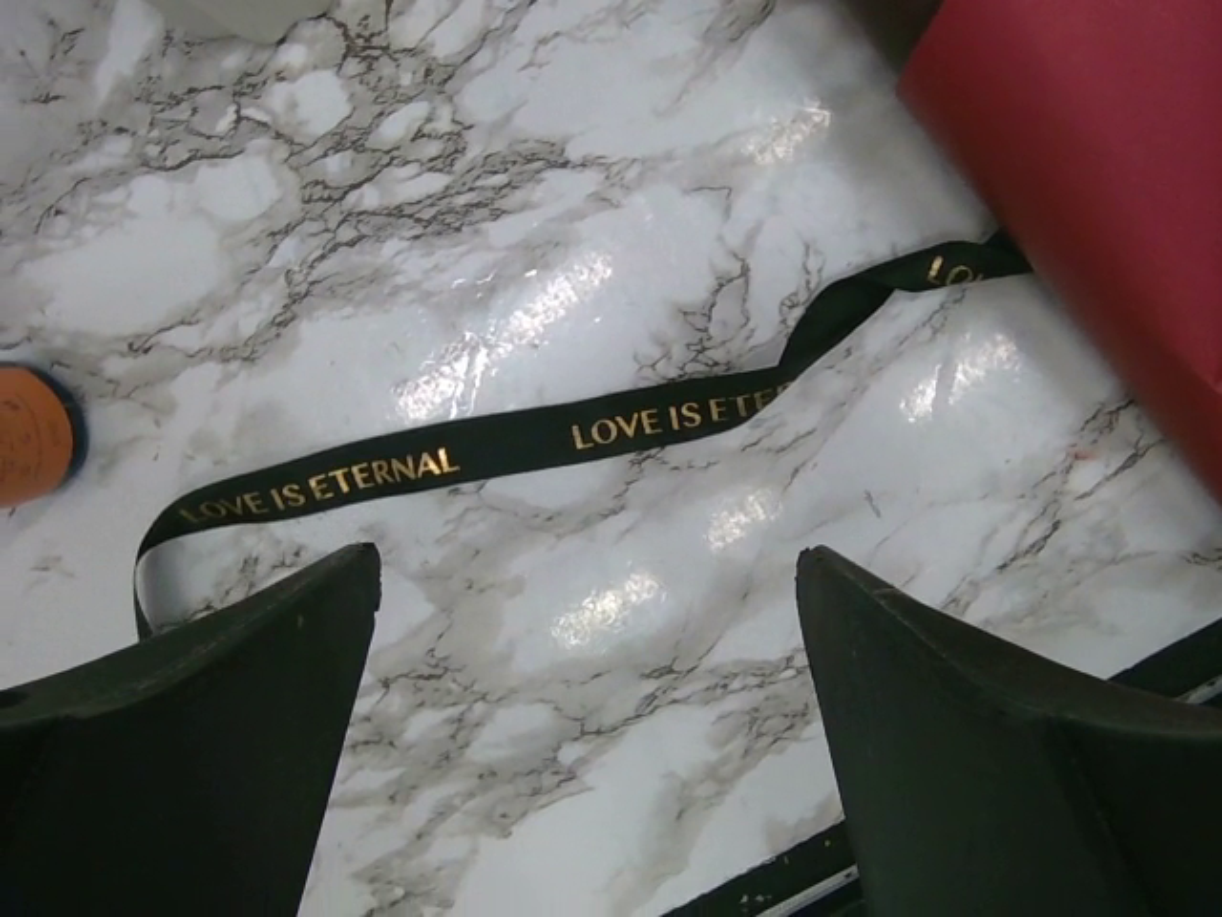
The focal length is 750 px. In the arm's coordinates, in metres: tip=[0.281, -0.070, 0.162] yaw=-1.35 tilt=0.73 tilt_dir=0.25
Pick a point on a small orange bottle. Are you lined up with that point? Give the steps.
Small orange bottle: at (44, 440)
Going straight down, the gripper lands at: (613, 461)
Offset right in the picture ≈ -0.210 m
Offset up in the picture ≈ 0.012 m
Picture right, in the arm's axes = (cos(yaw), sin(yaw)) = (cos(-1.35), sin(-1.35)) = (0.219, -0.976)
Picture up, in the arm's axes = (-sin(yaw), cos(yaw)) = (0.976, 0.219)
Move = offset right * picture right + offset up * picture up = -0.210 * (0.219, -0.976) + 0.012 * (0.976, 0.219) = (-0.034, 0.208) m
Goal = tip + move = (0.281, -0.070) + (-0.034, 0.208) = (0.247, 0.138) m
Distance to move = sqrt((-0.034)^2 + 0.208^2) = 0.211 m
Lined up (within 0.02 m)? 0.211 >= 0.02, so no
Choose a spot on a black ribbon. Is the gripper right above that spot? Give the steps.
Black ribbon: at (464, 449)
Going straight down, the gripper lands at: (613, 461)
Offset right in the picture ≈ -0.058 m
Offset up in the picture ≈ 0.005 m
Picture right, in the arm's axes = (cos(yaw), sin(yaw)) = (cos(-1.35), sin(-1.35)) = (0.219, -0.976)
Picture up, in the arm's axes = (-sin(yaw), cos(yaw)) = (0.976, 0.219)
Move = offset right * picture right + offset up * picture up = -0.058 * (0.219, -0.976) + 0.005 * (0.976, 0.219) = (-0.008, 0.058) m
Goal = tip + move = (0.281, -0.070) + (-0.008, 0.058) = (0.273, -0.012) m
Distance to move = sqrt((-0.008)^2 + 0.058^2) = 0.059 m
Lined up (within 0.02 m)? 0.059 >= 0.02, so no
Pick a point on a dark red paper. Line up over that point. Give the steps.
Dark red paper: at (1075, 109)
Going straight down, the gripper lands at: (613, 461)
Offset right in the picture ≈ 0.133 m
Offset up in the picture ≈ 0.109 m
Picture right, in the arm's axes = (cos(yaw), sin(yaw)) = (cos(-1.35), sin(-1.35)) = (0.219, -0.976)
Picture up, in the arm's axes = (-sin(yaw), cos(yaw)) = (0.976, 0.219)
Move = offset right * picture right + offset up * picture up = 0.133 * (0.219, -0.976) + 0.109 * (0.976, 0.219) = (0.136, -0.106) m
Goal = tip + move = (0.281, -0.070) + (0.136, -0.106) = (0.417, -0.176) m
Distance to move = sqrt(0.136^2 + (-0.106)^2) = 0.172 m
Lined up already (within 0.02 m)? 0.172 >= 0.02, so no
